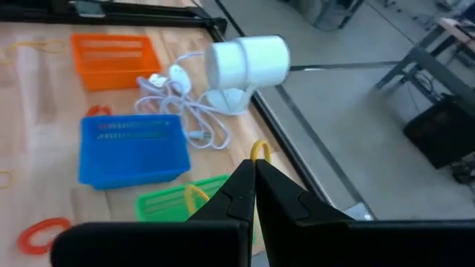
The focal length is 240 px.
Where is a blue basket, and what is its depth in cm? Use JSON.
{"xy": [134, 153], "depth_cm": 42.7}
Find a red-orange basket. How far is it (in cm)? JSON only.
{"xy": [116, 58], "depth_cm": 53.1}
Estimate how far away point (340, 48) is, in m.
3.173
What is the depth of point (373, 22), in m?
4.246
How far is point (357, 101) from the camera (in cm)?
257.2
